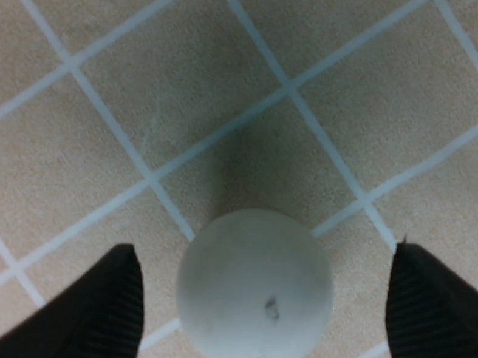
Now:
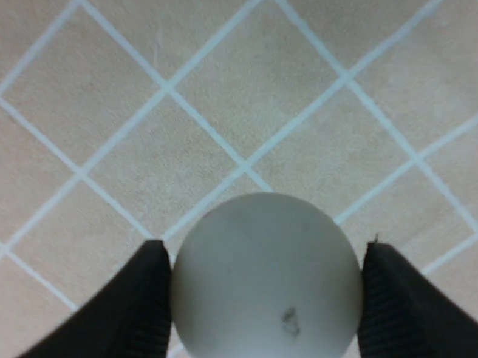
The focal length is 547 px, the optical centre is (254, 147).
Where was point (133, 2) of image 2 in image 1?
[132, 78]
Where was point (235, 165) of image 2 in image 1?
hidden
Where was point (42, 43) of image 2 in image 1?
[13, 107]
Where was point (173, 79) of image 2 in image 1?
[160, 170]
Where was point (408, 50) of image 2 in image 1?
[436, 182]
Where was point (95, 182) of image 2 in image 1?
[35, 286]
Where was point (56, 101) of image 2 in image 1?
[12, 177]
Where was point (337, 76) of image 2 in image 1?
[352, 199]
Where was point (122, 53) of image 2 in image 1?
[106, 133]
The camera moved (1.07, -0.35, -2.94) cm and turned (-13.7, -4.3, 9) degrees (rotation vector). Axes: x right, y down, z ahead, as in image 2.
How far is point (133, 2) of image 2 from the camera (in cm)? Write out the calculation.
Match in image 1: (132, 78)
Lens distortion: small
With the camera's turn undone = (132, 78) rotated by (13.7, 4.3, -9) degrees = (149, -41)
Shift in y = -41 - 2 = -43 px
Pixels from centre = -41 - 147 = -188 px
Depth = (focal length * move down - pixels from centre * move ahead) / shift = (547 * (-0.35) - (-188) * (-2.94)) / (-43) = (-191.45 - 552.72) / (-43) = -744.17 / (-43) = 17.3 cm
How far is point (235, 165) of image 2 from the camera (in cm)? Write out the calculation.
Match in image 1: hidden, so can't triangulate
Estimated depth ≈ 19.2 cm
